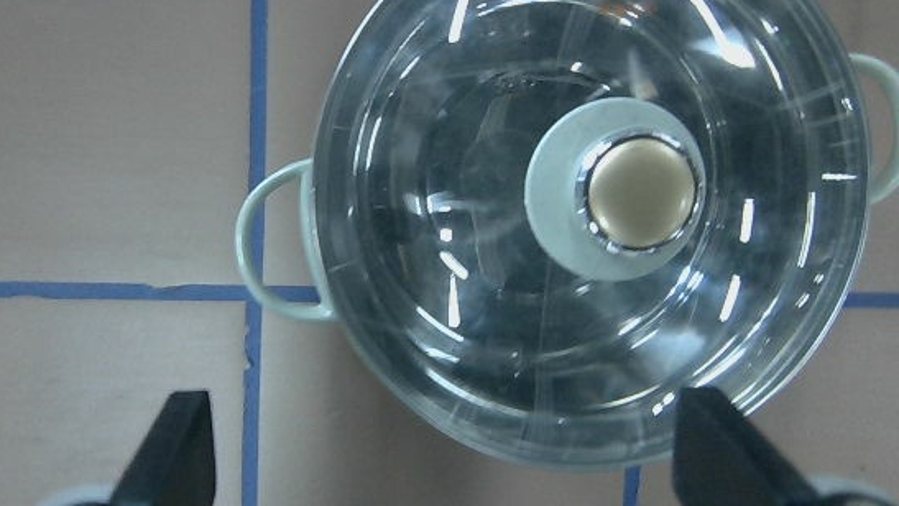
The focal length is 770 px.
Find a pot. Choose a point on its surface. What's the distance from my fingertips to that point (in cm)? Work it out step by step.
Where the fingertips would meet: at (442, 414), depth: about 15.9 cm
Pot: at (590, 188), depth: about 27.0 cm
Forward = object depth - fingertip depth = 27.0 - 15.9 = 11.1 cm
Right of the fingertips: about 6.0 cm
Down from the fingertips: about -5.2 cm
Straight-line distance = sqrt(forward^2 + right^2 + down^2) = sqrt(11.1^2 + 6.0^2 + (-5.2)^2) = 13.6 cm
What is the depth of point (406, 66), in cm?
33.4
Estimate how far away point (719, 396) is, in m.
0.14
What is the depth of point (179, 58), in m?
0.45
